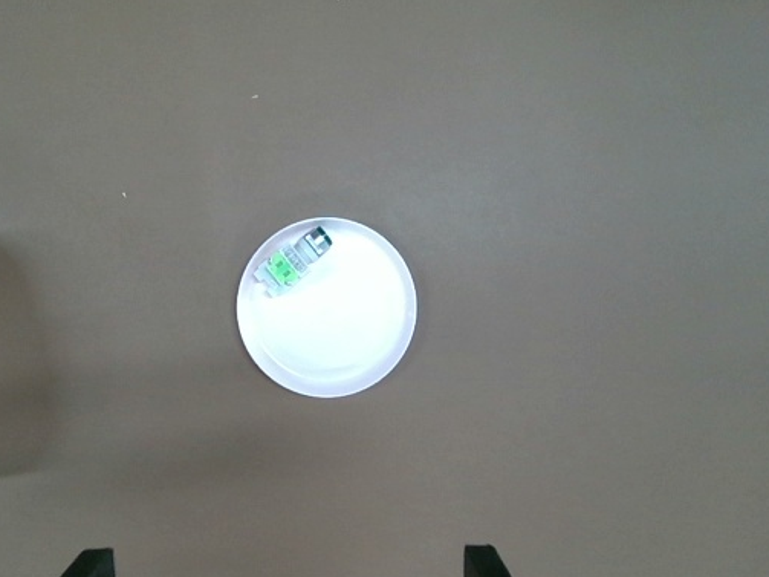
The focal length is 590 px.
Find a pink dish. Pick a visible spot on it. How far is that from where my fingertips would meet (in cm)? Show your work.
Where the fingertips would meet: at (290, 557), depth ≈ 16.4 cm
Pink dish: at (341, 325), depth ≈ 62.6 cm
Forward = object depth − fingertip depth = 62.6 − 16.4 = 46.2 cm
Right of the fingertips ≈ 2.4 cm
Down from the fingertips ≈ -7.8 cm
Total distance = √(forward² + right² + down²) = √(46.2² + 2.4² + (-7.8)²) = 46.9 cm
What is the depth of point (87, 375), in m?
0.630
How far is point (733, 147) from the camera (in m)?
0.611
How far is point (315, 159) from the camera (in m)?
0.609
